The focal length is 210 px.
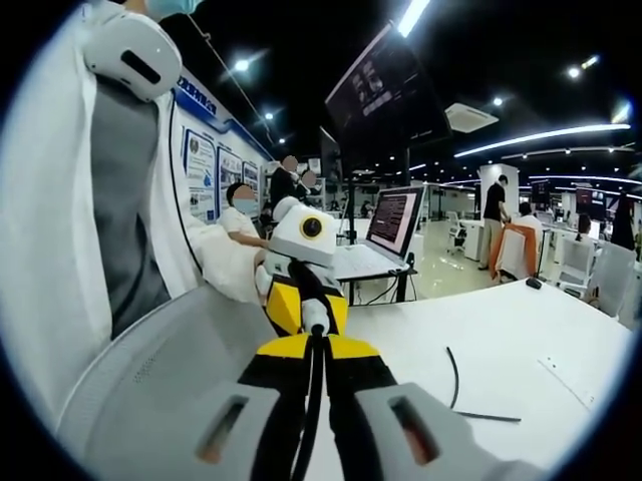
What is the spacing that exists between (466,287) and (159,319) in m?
2.901

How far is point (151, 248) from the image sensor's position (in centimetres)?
21.1

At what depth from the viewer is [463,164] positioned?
4.249 metres

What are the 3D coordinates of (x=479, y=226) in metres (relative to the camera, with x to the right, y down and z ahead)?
(2.720, -0.252, 2.895)

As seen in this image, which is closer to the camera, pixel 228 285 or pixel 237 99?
pixel 228 285

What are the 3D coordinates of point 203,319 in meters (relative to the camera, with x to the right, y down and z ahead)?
(-0.164, 0.107, 0.246)

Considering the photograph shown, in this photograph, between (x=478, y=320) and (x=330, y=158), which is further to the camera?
(x=330, y=158)

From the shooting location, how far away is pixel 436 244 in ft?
13.994

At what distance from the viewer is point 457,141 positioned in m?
3.605

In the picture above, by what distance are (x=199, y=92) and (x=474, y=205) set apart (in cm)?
584.2

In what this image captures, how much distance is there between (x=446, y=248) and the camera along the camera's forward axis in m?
3.876

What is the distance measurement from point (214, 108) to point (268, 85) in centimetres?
81.5

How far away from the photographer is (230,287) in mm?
284

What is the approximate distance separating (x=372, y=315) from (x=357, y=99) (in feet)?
2.364

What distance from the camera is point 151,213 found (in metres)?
0.213

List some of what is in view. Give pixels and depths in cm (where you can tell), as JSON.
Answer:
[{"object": "gland", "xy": [316, 319], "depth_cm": 14.0}, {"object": "cable", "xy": [312, 402]}]

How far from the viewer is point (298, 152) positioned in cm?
441.5

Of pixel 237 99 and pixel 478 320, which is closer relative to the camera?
pixel 478 320
